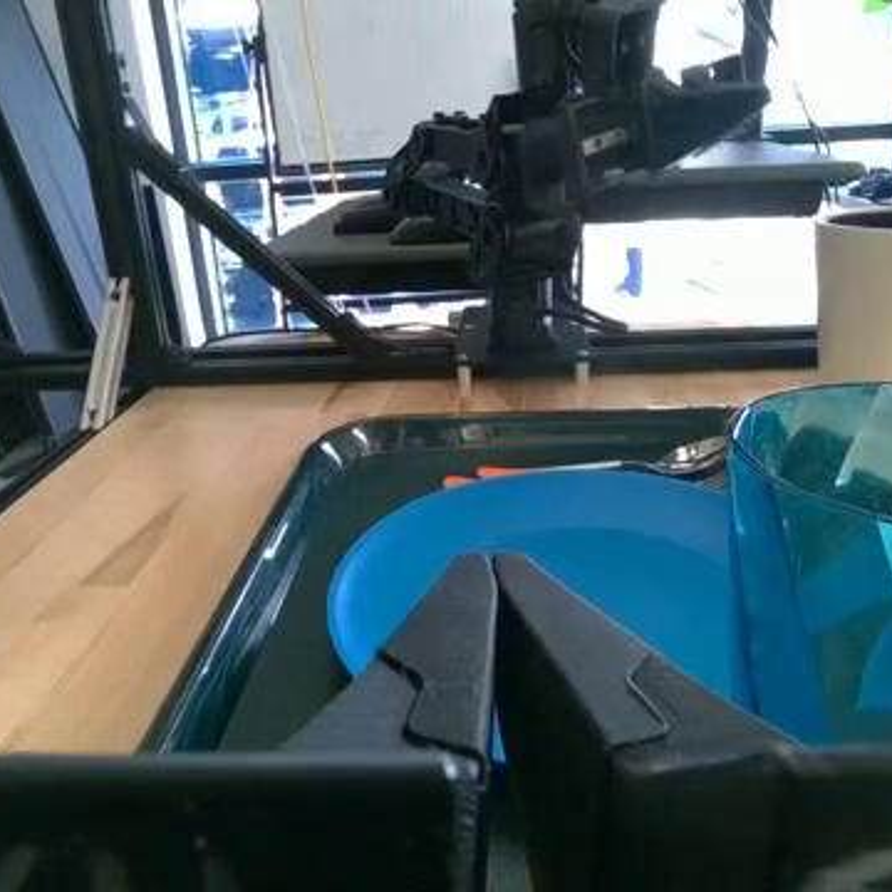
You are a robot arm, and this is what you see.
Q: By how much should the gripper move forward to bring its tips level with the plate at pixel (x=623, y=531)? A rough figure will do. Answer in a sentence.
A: Projected onto the approach axis, the distance from the fingertips to the plate comes to 0.30 m.
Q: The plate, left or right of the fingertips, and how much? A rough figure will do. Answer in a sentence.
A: Lining my fingers up with the plate takes a sideways move of 0.10 m to the right.
